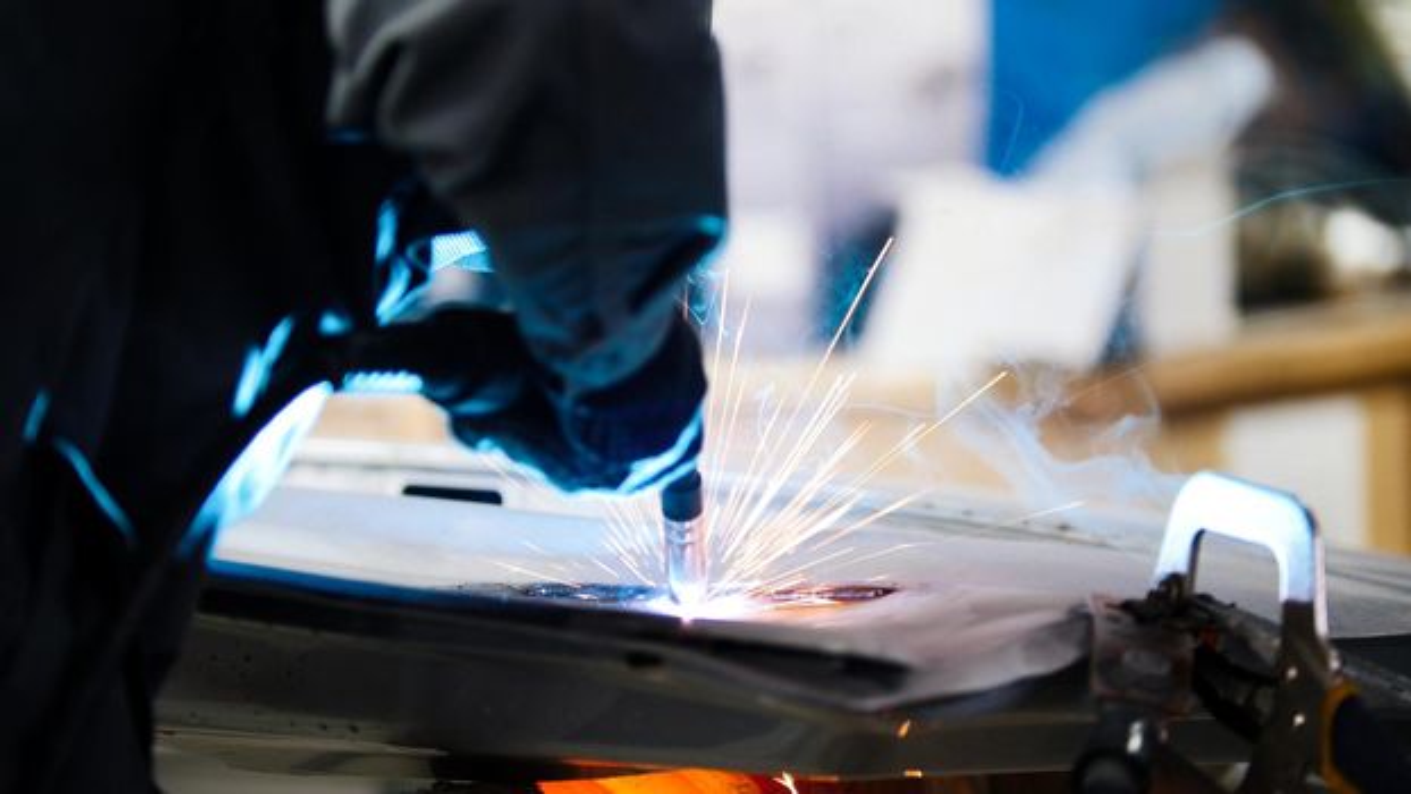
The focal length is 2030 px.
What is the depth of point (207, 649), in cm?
103.3
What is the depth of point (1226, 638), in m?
0.96
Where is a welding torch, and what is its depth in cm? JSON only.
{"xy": [683, 538], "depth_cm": 113.2}
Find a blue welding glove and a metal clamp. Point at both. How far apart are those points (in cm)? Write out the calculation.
Blue welding glove: at (597, 420), depth ≈ 98.0 cm
Metal clamp: at (1248, 527), depth ≈ 98.7 cm
Offset in the image plane ≈ 32.1 cm
Depth offset = 98.7 - 98.0 = 0.7 cm
Total distance = √(offset in the image plane² + depth offset²) = √(32.1² + 0.7²) = 32.1 cm
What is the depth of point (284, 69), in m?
0.90
